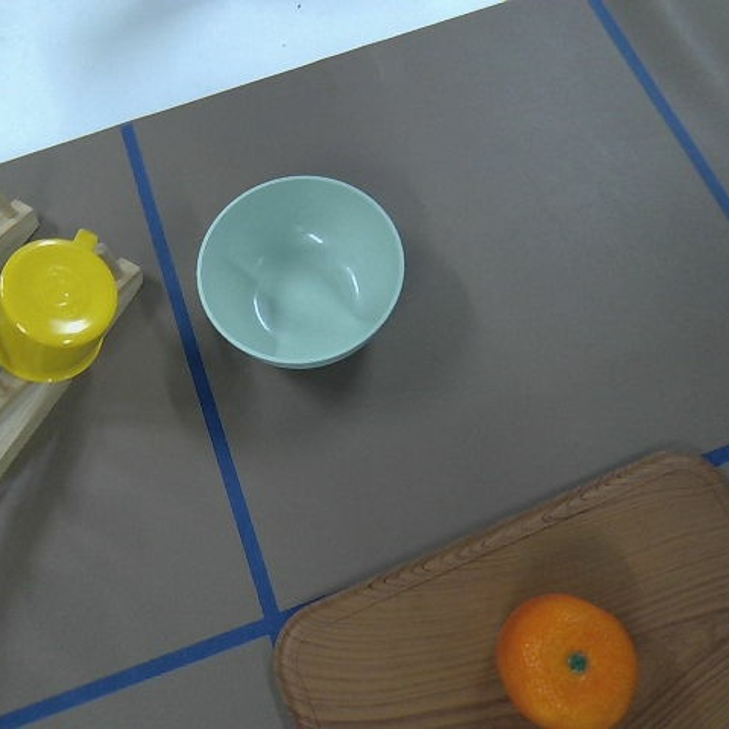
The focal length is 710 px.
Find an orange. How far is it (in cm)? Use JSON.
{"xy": [564, 652], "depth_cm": 36.2}
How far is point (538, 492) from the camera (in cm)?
45.3
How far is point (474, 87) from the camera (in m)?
0.57
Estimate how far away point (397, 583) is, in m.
0.43
